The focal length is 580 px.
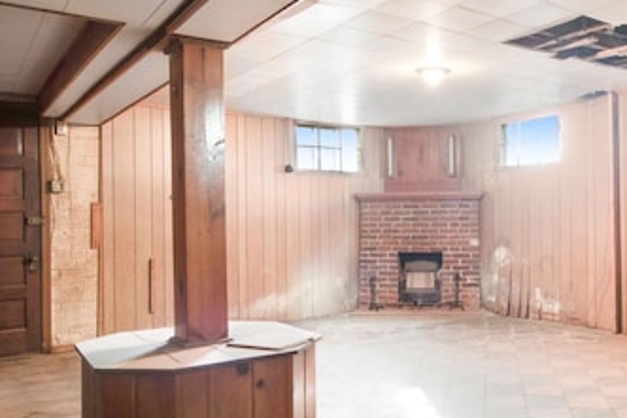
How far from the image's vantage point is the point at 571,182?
6111 mm

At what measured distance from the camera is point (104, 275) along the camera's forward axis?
6331mm

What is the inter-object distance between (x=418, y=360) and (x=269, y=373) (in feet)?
7.62

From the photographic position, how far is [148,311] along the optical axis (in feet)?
21.3

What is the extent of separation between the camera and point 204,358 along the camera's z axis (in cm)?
289

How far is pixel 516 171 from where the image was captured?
22.5ft

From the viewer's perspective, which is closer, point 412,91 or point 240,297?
point 412,91

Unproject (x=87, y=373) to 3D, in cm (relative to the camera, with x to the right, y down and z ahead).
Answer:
(-112, 84, 315)

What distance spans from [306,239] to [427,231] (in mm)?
1589

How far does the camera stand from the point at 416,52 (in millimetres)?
4441

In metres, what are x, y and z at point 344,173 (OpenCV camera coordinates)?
(0.45, -0.48, 7.78)

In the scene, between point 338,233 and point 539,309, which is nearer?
point 539,309

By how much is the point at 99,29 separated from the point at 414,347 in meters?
3.69

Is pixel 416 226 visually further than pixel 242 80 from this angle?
Yes

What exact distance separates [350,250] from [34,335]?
366 cm

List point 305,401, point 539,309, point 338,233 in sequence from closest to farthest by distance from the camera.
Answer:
point 305,401, point 539,309, point 338,233

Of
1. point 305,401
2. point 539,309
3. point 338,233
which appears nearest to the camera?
point 305,401

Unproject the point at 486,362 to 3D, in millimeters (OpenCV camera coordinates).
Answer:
(1484, 1313, 4720)

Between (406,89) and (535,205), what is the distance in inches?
88.2

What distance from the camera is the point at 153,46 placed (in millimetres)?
3564

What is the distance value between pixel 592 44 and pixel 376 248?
4.21 m

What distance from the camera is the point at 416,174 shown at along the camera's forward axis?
7.85m

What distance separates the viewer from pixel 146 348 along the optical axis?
10.4 ft
